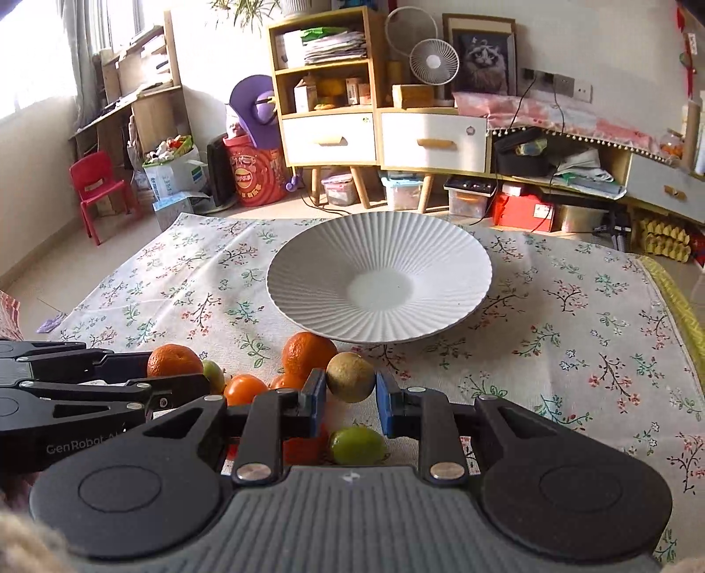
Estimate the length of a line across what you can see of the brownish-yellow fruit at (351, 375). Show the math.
Actual span ~ 2.1 cm
Edge pixels: (336, 397), (363, 358)
Span in the image = sqrt((363 - 336)**2 + (397 - 358)**2) = 47 px
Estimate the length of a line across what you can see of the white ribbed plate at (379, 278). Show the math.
Actual span ~ 20.0 cm
Edge pixels: (266, 282), (491, 271)
Span in the image = sqrt((491 - 266)**2 + (282 - 271)**2) = 225 px
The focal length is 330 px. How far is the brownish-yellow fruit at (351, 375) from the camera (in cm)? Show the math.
Distance from the camera = focal length * actual span / span in the image = 330 * 2.1 / 47 = 14.7 cm
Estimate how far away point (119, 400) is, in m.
0.104
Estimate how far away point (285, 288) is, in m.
0.292
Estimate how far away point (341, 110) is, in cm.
101.5
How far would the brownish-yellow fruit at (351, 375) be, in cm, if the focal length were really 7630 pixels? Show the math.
Distance from the camera = focal length * actual span / span in the image = 7630 * 2.1 / 47 = 340.9 cm
